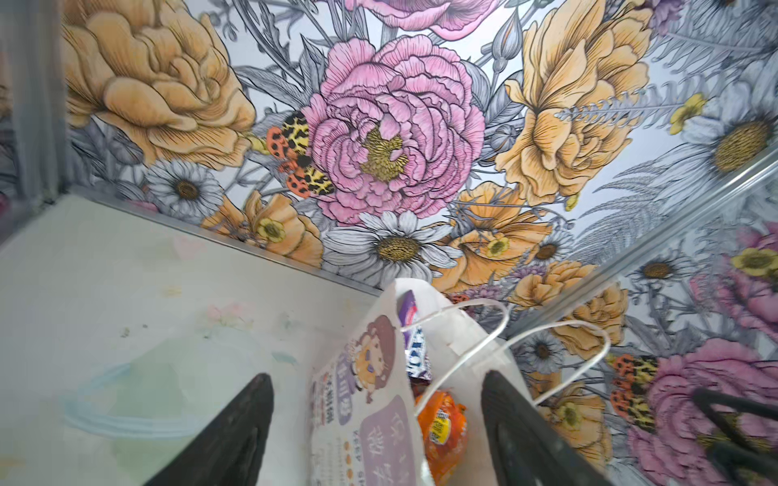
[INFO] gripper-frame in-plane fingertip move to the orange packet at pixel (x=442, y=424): Right 70 millimetres; down 217 millimetres.
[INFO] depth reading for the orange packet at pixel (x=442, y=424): 295 millimetres.
